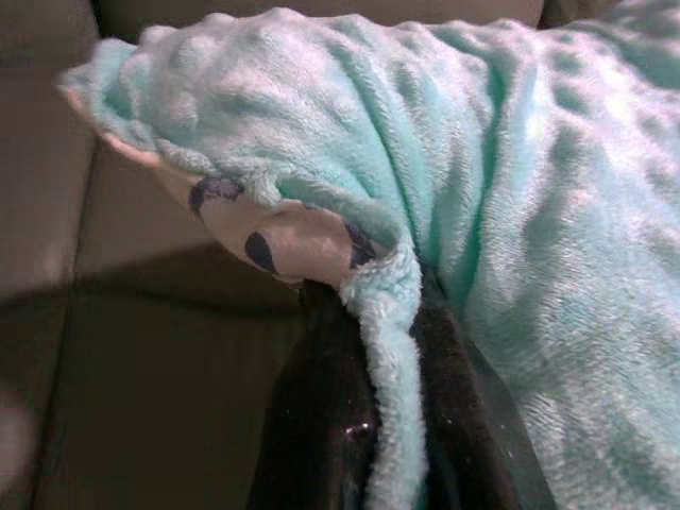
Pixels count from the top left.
depth to the spot at (271, 123) ... 9.9 centimeters
the spot at (445, 38) depth estimate ... 13.6 centimeters
proximity winner the spot at (548, 447) vs the spot at (451, 179) ... the spot at (548, 447)
